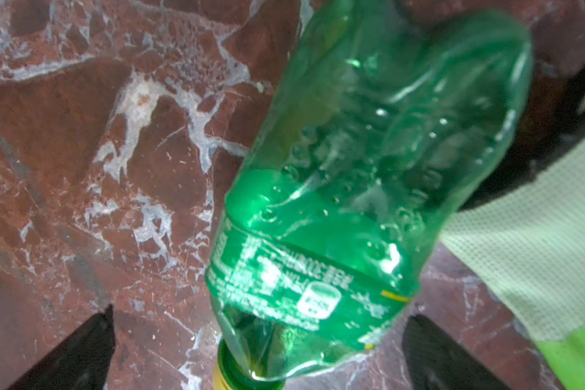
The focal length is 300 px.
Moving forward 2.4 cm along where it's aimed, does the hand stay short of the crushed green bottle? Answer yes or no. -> no
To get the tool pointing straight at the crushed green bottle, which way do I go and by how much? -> 1.8 cm right and 3.9 cm up, then it's aligned.
